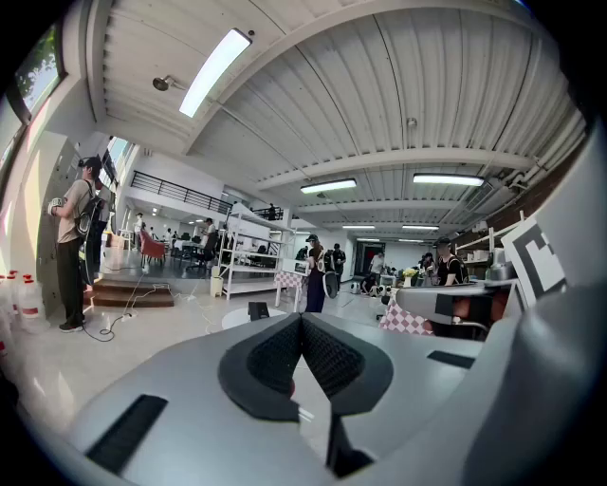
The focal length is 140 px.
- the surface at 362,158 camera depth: 2.00 meters
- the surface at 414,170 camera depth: 2.01 meters
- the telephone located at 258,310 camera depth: 0.82 meters
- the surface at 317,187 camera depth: 2.75 meters
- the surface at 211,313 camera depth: 1.89 meters
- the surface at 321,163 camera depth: 2.45 meters
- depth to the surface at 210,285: 2.79 meters
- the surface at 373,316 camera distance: 2.66 meters
